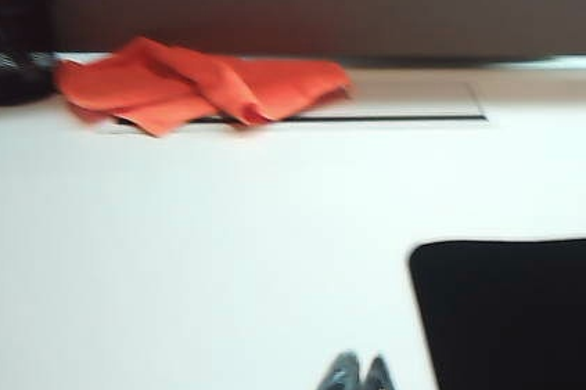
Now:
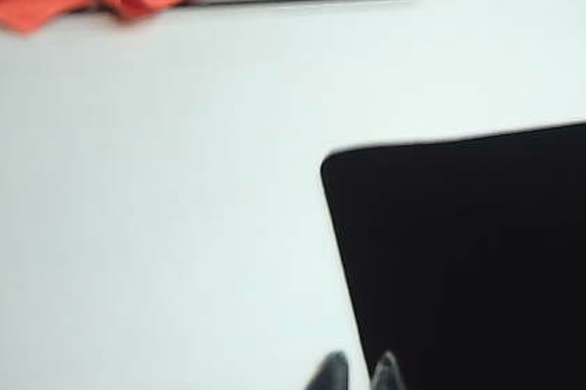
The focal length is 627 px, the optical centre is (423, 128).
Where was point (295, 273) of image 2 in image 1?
[386, 346]
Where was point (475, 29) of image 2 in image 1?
[551, 149]
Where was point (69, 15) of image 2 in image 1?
[195, 123]
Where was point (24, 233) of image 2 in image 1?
[146, 292]
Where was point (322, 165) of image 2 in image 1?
[409, 254]
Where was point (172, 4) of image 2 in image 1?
[282, 118]
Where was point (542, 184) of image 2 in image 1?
out of view
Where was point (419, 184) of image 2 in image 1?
[501, 277]
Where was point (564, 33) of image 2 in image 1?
out of view
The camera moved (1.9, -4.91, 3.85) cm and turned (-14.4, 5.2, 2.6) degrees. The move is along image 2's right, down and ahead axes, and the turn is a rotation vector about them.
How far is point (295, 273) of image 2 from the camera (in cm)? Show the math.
In image 1: (386, 346)
Lens distortion: small
Without the rotation = (386, 346) rotated by (14.4, -5.2, -2.6) degrees = (338, 184)
Parallax in y = 184 − 273 = -89 px
Pixels from centre = 184 − 128 = 56 px
Depth = (focal length × move down − pixels from centre × move ahead) ÷ parallax = (627 × (-4.91) − 56 × 3.85) ÷ (-89) = (-3078.57 − 215.6) ÷ (-89) = -3294.17 ÷ (-89) = 37.0 cm
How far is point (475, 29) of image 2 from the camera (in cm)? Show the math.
In image 1: (551, 149)
Lens distortion: small
Without the rotation = (551, 149) rotated by (14.4, -5.2, -2.6) degrees = (492, -15)
Parallax in y = -15 − 29 = -44 px
Pixels from centre = -15 − 128 = -143 px
Depth = (focal length × move down − pixels from centre × move ahead) ÷ parallax = (627 × (-4.91) − (-143) × 3.85) ÷ (-44) = (-3078.57 − (-550.55)) ÷ (-44) = -2528.02 ÷ (-44) = 57.5 cm
